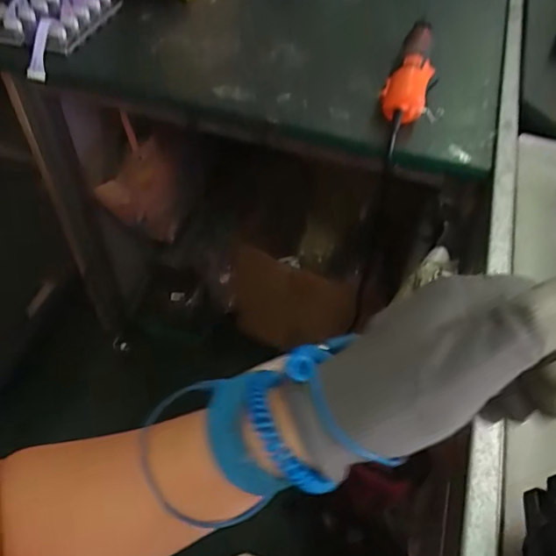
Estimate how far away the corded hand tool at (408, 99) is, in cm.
61.2
